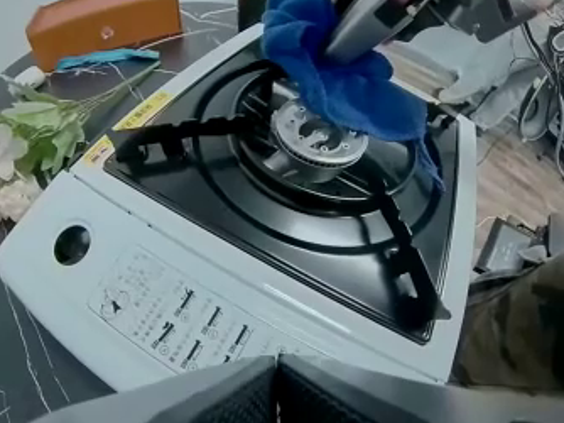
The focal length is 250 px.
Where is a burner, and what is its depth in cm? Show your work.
Pixel: (318, 151)
Opposite edges: (271, 128), (345, 166)
Size in pixels = √((345 - 271)² + (166 - 128)²) = 83 px
Physical size ≈ 5.5 cm
Distance from the camera = focal length × physical size / size in pixels = 250 × 5.5 / 83 = 16.6 cm
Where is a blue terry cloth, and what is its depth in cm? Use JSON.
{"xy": [355, 97], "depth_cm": 17.3}
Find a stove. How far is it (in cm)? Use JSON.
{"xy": [227, 225], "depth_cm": 13.1}
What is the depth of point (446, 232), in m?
0.15
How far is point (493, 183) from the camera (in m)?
1.50
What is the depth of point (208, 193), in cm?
13.8
